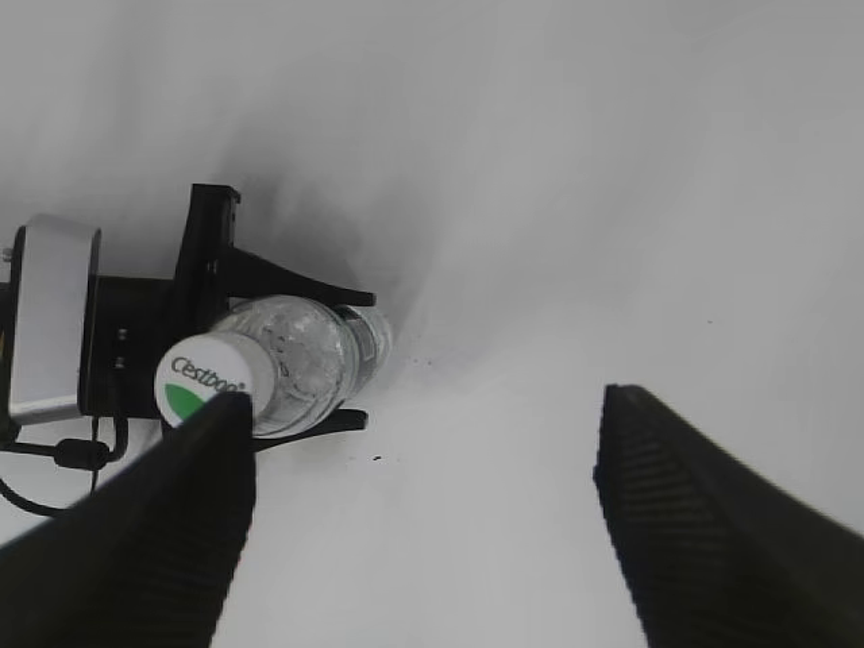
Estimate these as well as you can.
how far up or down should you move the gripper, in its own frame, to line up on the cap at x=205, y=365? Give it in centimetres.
down 2.9 cm
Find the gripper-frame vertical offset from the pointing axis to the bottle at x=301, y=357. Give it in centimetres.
down 5.5 cm
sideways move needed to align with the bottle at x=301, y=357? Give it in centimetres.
left 4.8 cm
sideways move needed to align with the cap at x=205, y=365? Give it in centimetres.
left 6.6 cm
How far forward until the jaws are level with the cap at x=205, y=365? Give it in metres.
0.078 m
